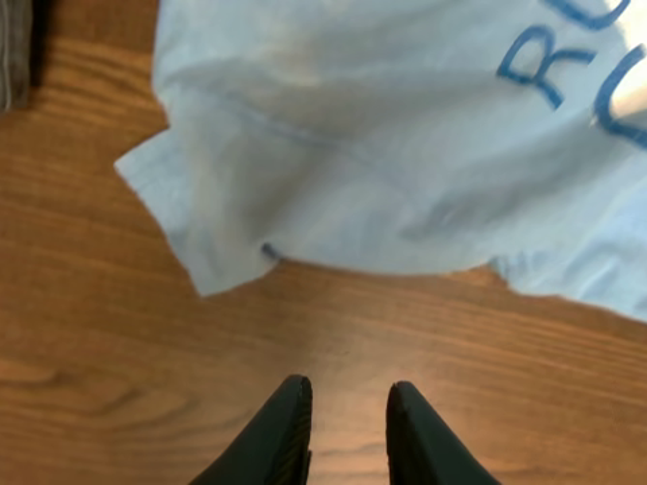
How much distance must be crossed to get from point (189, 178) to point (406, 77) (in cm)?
10.4

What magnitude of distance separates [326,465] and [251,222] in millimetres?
136

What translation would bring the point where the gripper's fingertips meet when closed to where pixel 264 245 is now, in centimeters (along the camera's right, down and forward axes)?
(-3.2, -3.2, 11.0)

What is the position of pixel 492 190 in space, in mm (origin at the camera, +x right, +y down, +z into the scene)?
(75, -23, 188)

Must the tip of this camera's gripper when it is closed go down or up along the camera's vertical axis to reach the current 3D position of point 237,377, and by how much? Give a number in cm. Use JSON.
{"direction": "down", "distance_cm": 3.5}

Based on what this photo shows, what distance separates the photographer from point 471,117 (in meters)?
0.181

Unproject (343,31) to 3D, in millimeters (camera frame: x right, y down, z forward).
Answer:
(8, -86, 178)

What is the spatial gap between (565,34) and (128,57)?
181mm

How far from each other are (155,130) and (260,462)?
0.563 feet

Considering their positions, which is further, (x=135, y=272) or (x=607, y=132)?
(x=135, y=272)

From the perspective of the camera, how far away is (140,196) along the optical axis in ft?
0.670

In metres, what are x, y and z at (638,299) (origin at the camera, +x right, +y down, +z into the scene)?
(0.146, 0.027, 0.192)

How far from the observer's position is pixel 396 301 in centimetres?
20.6

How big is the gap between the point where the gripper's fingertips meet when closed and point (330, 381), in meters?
0.130

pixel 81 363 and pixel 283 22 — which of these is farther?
pixel 81 363

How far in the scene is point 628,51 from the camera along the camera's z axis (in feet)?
0.550

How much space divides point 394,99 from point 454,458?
0.153 metres

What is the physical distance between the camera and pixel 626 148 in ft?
0.580

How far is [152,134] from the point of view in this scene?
7.80 inches

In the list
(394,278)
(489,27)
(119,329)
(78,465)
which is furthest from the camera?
(78,465)

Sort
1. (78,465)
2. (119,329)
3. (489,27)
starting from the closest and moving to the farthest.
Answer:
(489,27) → (119,329) → (78,465)

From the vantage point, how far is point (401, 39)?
0.176 metres

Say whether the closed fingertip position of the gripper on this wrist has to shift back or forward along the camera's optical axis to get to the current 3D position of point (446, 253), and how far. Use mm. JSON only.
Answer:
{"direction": "forward", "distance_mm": 102}

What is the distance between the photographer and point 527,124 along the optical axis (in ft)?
0.588

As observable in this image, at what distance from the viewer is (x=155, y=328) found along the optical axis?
22.2 cm

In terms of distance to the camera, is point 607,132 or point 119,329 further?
point 119,329

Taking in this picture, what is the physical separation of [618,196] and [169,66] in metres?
0.201
